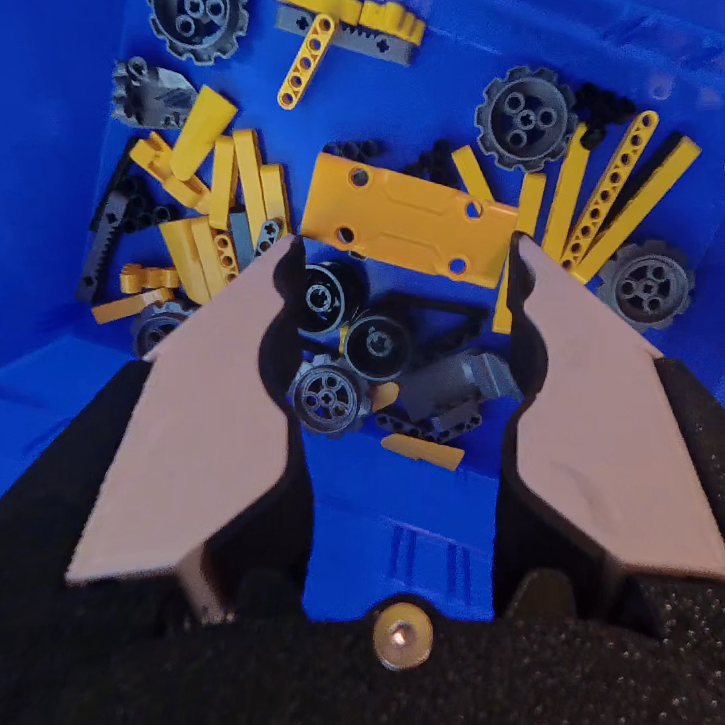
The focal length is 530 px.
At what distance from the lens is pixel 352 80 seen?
0.20 metres

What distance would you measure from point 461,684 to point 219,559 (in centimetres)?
3.1

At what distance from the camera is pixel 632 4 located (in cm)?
12.1

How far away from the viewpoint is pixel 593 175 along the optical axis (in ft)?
0.67

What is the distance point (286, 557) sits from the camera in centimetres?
7.9

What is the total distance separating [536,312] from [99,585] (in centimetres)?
8.0

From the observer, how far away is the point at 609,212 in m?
0.21

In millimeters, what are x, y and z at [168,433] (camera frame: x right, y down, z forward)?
(-27, 9, 84)

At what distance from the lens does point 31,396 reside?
0.23m

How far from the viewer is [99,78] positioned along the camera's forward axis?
0.21 m

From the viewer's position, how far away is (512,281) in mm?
126

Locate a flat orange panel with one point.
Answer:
(404, 216)

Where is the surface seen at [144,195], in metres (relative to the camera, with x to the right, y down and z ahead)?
(-0.091, -0.075, 0.234)
